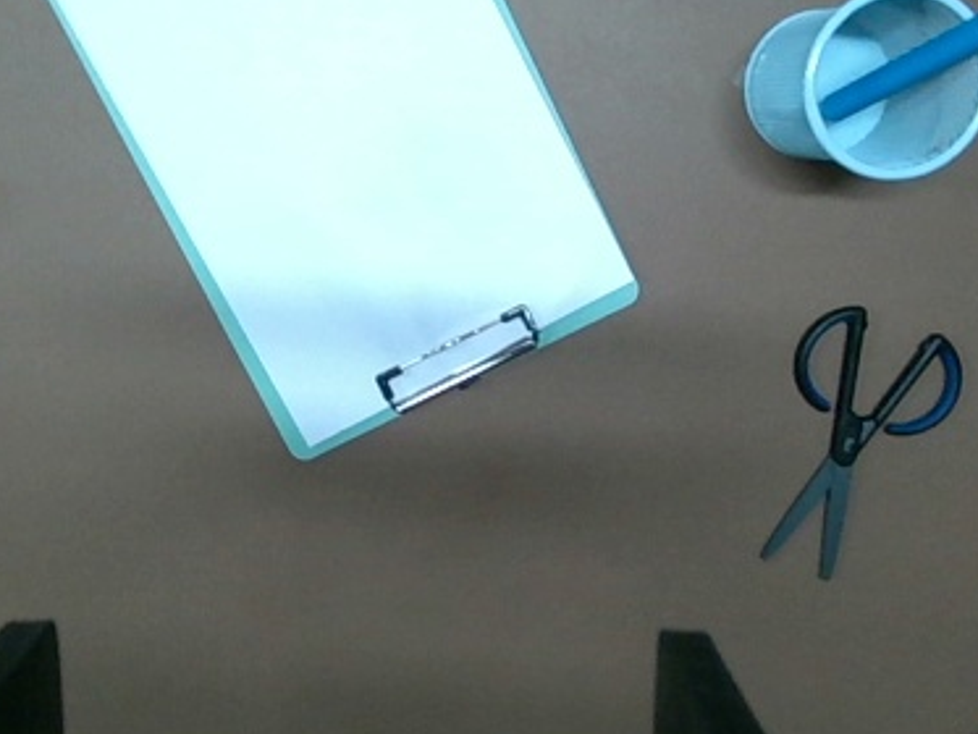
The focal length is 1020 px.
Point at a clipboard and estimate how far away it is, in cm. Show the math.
Position in the image: (334, 121)
Edges: (166, 219), (522, 40)
Apparent size = sqrt((522 - 166)**2 + (219 - 40)**2) = 398 px
Actual size ~ 22.2 cm
Distance from the camera = focal length * actual size / apparent size = 1020 * 22.2 / 398 = 56.9 cm
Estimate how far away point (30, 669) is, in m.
0.139
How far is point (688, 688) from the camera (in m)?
0.130
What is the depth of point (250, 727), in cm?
61.7
